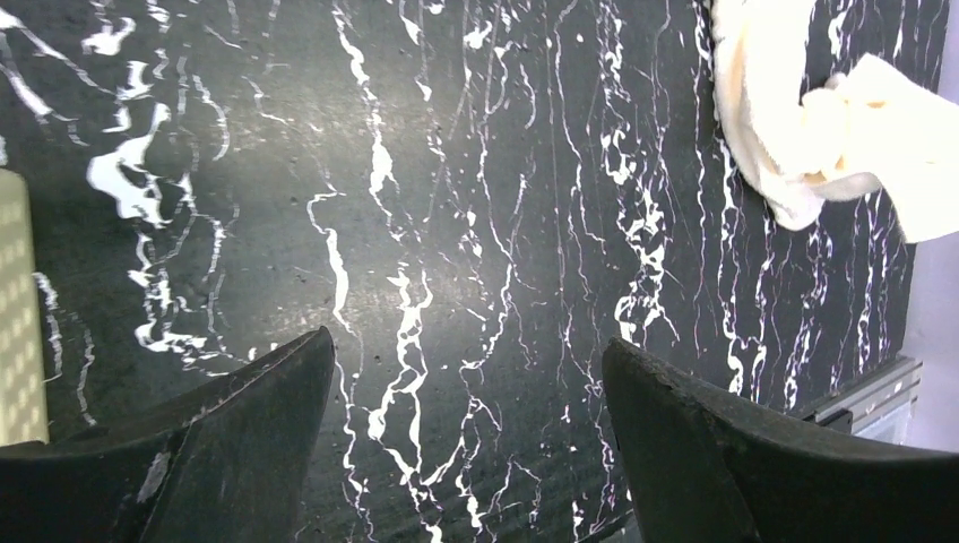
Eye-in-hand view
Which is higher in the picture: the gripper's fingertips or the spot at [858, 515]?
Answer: The gripper's fingertips.
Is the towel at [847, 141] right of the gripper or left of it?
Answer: Right.
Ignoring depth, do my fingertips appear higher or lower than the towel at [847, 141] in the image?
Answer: Lower.
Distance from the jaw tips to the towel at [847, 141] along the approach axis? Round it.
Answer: 10 inches.
